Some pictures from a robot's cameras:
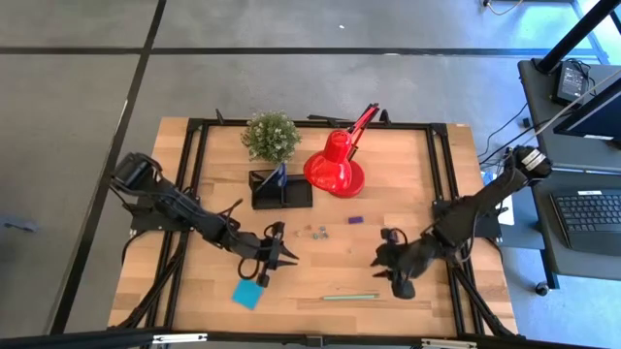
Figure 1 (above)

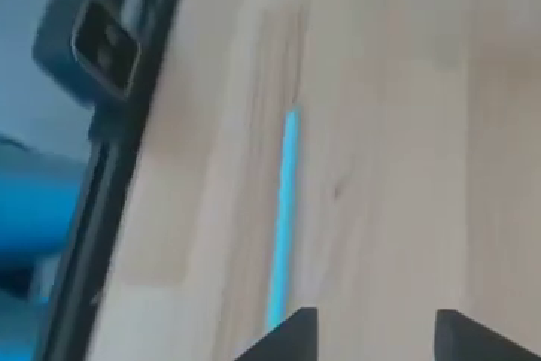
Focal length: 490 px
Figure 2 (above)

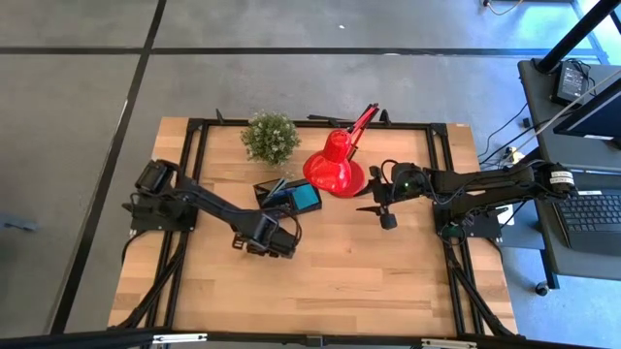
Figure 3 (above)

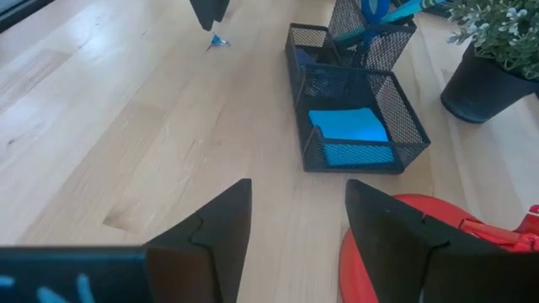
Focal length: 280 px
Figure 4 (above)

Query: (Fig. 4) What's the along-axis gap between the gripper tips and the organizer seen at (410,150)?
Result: 148 mm
